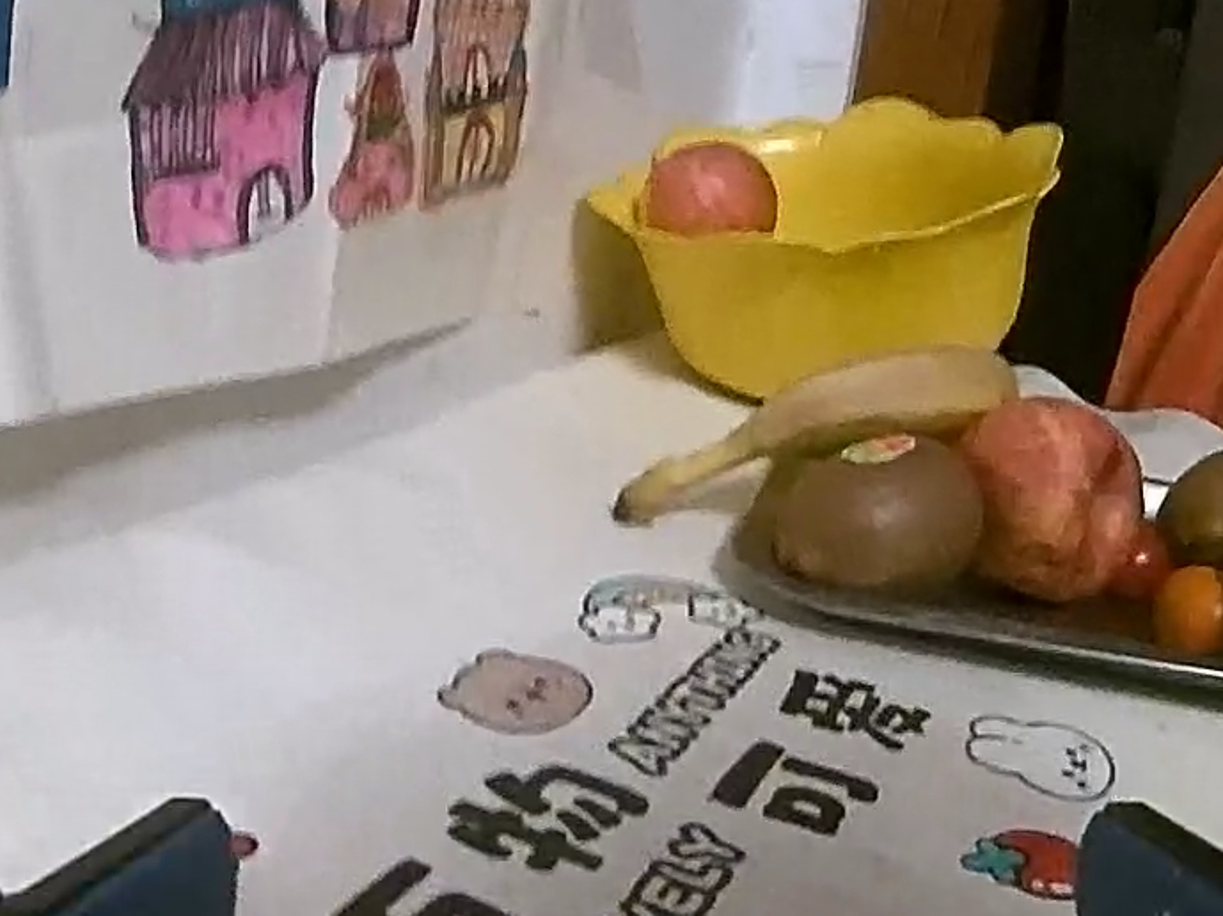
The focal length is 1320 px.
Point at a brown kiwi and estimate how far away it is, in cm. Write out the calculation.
Location: (886, 515)
Opposite edges: (776, 513), (982, 513)
Size in pixels = 982 - 776 = 206 px
Real size ≈ 6.2 cm
Distance from the camera = focal length · real size / size in pixels = 1320 · 6.2 / 206 = 39.7 cm
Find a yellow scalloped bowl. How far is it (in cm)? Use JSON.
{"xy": [895, 242], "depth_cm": 51.4}
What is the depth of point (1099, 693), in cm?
36.4
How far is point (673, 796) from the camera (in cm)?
28.4
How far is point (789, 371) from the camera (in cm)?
57.1
